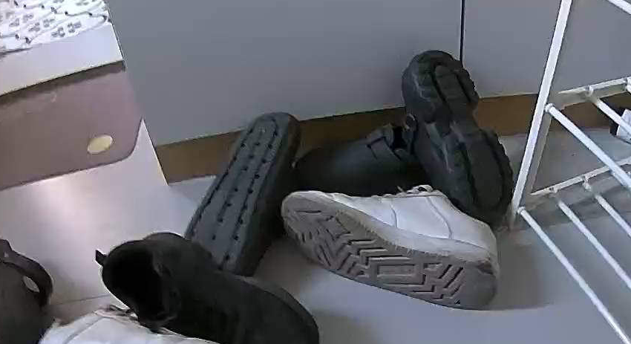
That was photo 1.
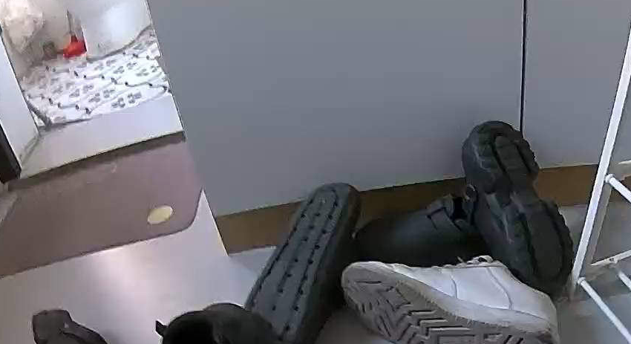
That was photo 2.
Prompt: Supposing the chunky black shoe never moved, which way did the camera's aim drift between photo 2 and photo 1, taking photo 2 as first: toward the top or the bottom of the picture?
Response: the bottom

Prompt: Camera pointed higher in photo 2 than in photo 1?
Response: yes

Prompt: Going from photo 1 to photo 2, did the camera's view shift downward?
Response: no

